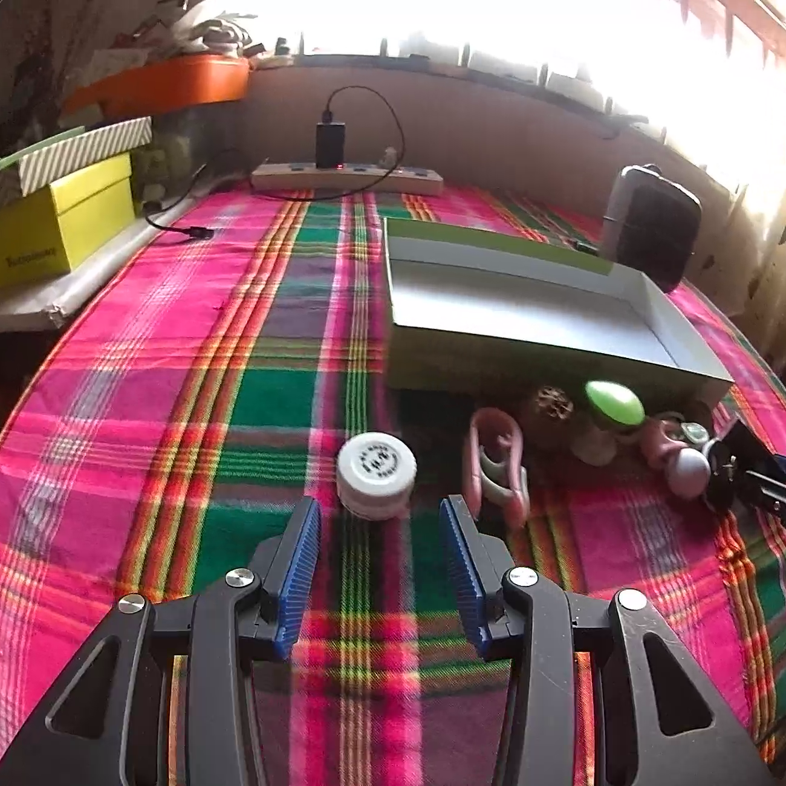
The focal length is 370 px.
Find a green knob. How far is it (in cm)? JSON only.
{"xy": [612, 405], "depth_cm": 14.3}
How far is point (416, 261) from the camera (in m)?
0.271
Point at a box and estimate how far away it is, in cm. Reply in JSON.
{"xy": [531, 302], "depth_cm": 25.2}
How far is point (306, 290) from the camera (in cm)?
23.4
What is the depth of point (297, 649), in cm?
9.7
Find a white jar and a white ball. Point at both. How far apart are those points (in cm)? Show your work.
White jar: pixel (376, 475), depth ~ 12.3 cm
White ball: pixel (688, 468), depth ~ 13.6 cm
Offset across the image ~ 15.4 cm
Depth offset = 13.6 - 12.3 = 1.3 cm
Straight-line distance = sqrt(offset across the image**2 + depth offset**2) = sqrt(15.4**2 + 1.3**2) = 15.5 cm
